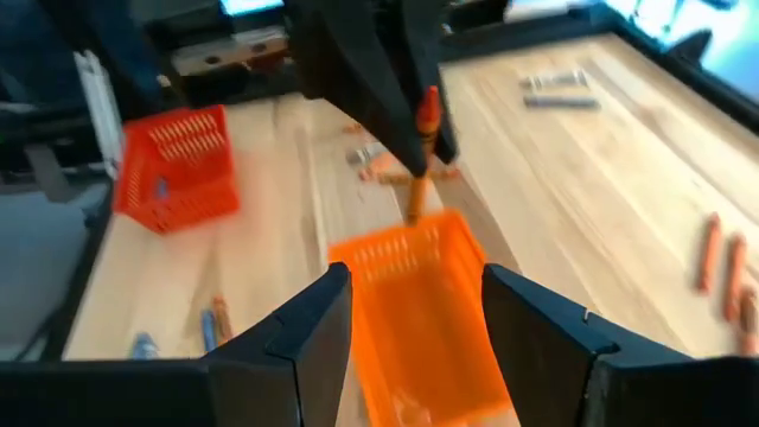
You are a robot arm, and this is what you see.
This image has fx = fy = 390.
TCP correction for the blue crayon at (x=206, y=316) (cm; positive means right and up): [-17, -15]
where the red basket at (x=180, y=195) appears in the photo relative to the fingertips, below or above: above
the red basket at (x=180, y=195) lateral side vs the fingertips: left
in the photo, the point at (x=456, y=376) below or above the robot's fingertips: below
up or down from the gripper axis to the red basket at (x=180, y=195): down
